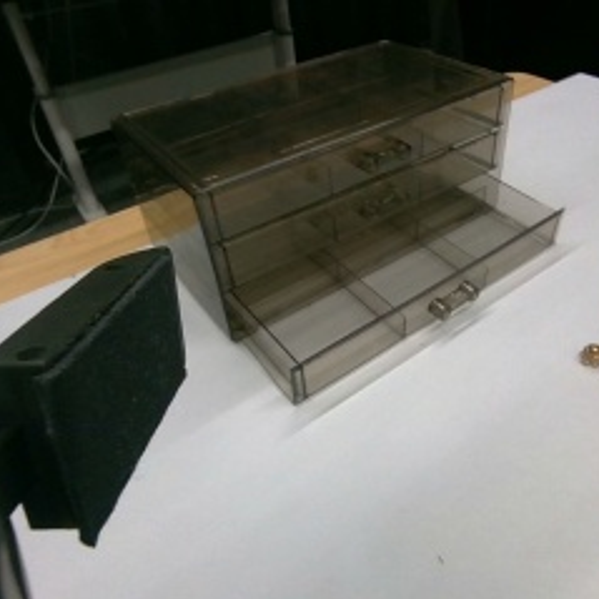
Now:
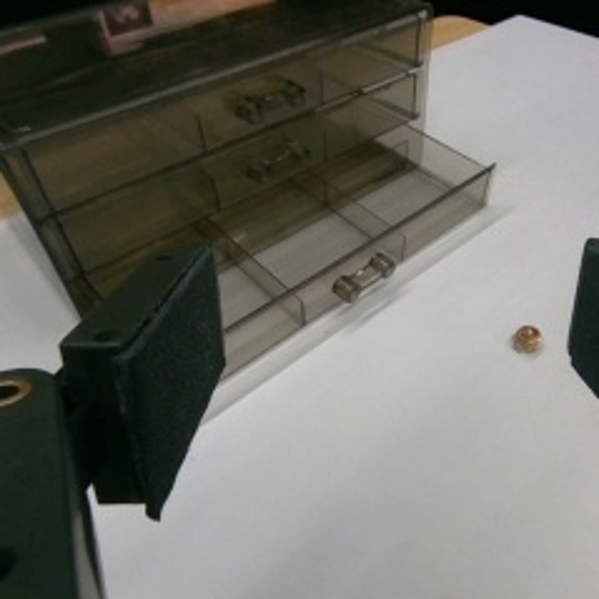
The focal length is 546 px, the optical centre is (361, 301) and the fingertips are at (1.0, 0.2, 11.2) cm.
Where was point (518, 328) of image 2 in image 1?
[585, 346]
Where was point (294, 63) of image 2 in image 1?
[403, 126]
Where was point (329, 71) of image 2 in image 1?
[428, 131]
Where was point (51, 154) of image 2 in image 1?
[227, 196]
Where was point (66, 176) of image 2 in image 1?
[235, 213]
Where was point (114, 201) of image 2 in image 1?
[264, 233]
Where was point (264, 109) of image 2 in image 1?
[379, 162]
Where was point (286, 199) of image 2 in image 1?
[384, 234]
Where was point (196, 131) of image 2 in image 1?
[327, 179]
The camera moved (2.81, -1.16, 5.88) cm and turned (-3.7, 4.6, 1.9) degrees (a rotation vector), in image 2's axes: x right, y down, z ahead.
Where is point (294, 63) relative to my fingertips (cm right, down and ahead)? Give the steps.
In image 1: (403, 126)
Lens distortion: small
Without the rotation = (403, 126) rotated by (3.7, -4.6, -1.9) degrees = (353, 86)
Disparity in x = 353 - 294 = 59 px
Pixels from centre = 353 - 361 = -8 px
Depth = (focal length · move right - pixels from centre · move ahead) / disparity = (546 · 2.81 - (-8) · 5.88) / 59 = (1534.26 - (-47.04)) / 59 = 1581.3 / 59 = 26.8 cm
Right of the camera = (x - centre x) · depth / focal length = (294 - 361) · 26.8 / 546 = -3.3 cm
Down from the camera = (y - centre y) · depth / focal length = (63 - 301) · 26.8 / 546 = -11.7 cm
Offset = (right, down, depth) - fingertips = (-3.3, -11.7, 26.8) - (1.0, 0.2, 11.2) = (-4.3, -11.9, 15.6) cm
Between the fingers? no
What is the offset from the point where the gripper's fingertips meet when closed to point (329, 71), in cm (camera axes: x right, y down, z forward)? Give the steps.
In image 1: (428, 131)
Lens distortion: small
Without the rotation = (428, 131) rotated by (3.7, -4.6, -1.9) degrees = (379, 91)
Disparity in x = 379 - 329 = 50 px
Pixels from centre = 379 - 361 = 18 px
Depth = (focal length · move right - pixels from centre · move ahead) / disparity = (546 · 2.81 - 18 · 5.88) / 50 = (1534.26 - 105.84) / 50 = 1428.42 / 50 = 28.6 cm
Right of the camera = (x - centre x) · depth / focal length = (329 - 361) · 28.6 / 546 = -1.7 cm
Down from the camera = (y - centre y) · depth / focal length = (71 - 301) · 28.6 / 546 = -12.0 cm
Offset = (right, down, depth) - fingertips = (-1.7, -12.0, 28.6) - (1.0, 0.2, 11.2) = (-2.7, -12.2, 17.4) cm
Between the fingers? no
